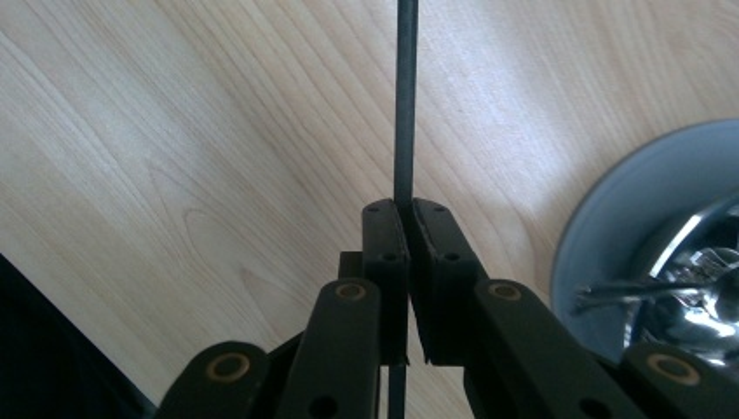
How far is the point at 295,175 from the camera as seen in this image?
19.0 cm

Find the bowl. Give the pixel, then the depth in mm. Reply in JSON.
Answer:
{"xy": [609, 227], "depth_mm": 190}

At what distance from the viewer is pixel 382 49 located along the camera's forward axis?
0.176m

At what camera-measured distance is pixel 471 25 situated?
17.2 centimetres

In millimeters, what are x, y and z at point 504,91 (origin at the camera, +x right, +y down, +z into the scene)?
(65, -56, 179)

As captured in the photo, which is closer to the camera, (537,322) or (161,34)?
(537,322)

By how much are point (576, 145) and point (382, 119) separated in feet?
0.314

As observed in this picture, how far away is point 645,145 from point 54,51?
286 millimetres

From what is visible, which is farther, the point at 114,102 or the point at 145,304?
the point at 145,304

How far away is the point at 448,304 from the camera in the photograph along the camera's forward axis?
7.6 cm

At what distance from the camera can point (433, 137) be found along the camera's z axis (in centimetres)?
18.5

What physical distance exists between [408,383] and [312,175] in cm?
13.1

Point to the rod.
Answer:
(403, 96)

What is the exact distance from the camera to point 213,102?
183 mm

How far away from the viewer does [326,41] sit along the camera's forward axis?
0.574 feet

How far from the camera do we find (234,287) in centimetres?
20.6

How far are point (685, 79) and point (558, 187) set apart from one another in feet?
0.244

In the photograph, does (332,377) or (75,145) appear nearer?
(332,377)

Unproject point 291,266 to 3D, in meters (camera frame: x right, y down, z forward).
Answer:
(-0.041, 0.030, 0.202)
